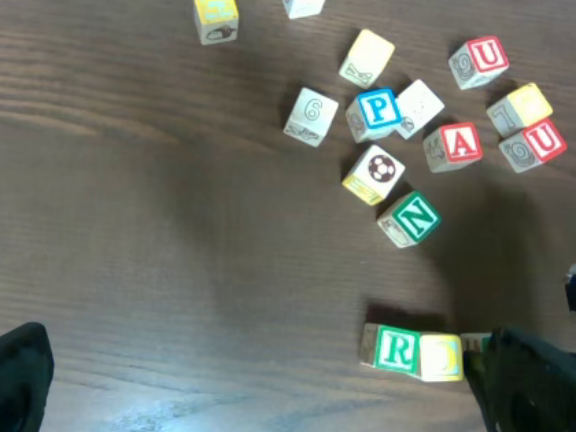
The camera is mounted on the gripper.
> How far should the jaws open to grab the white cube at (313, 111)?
About 1.2 inches
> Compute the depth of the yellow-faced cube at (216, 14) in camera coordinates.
About 13.4 inches
